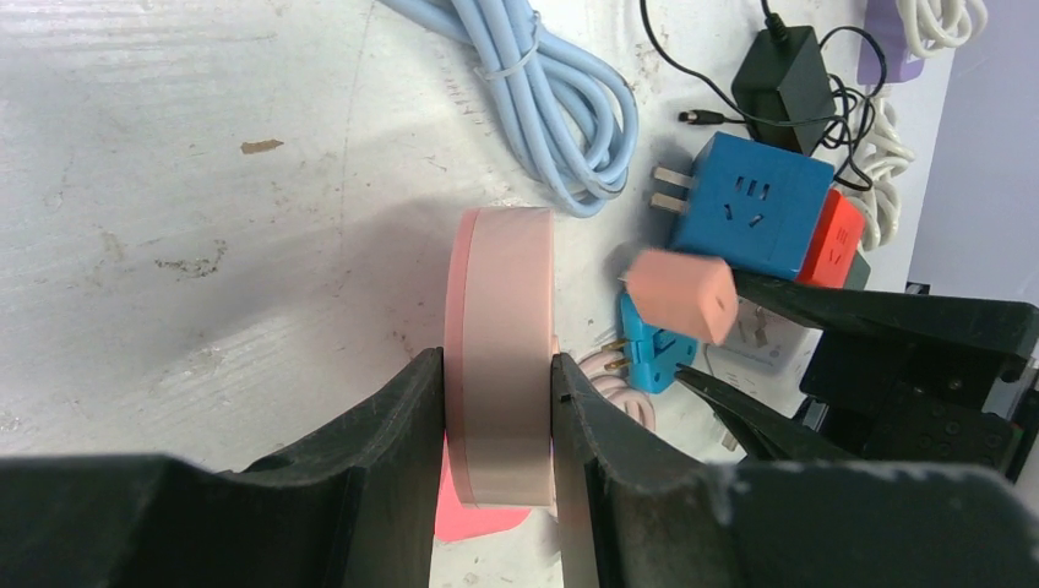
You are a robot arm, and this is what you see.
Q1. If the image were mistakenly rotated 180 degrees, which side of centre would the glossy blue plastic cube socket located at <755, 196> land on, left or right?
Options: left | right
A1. left

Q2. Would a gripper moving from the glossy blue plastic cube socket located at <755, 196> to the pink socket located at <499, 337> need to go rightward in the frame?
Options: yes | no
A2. no

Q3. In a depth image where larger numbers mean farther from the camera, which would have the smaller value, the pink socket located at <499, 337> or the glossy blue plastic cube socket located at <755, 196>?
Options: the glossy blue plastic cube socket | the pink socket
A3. the pink socket

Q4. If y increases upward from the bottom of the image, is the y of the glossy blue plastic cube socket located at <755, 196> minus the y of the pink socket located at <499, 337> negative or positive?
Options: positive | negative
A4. positive

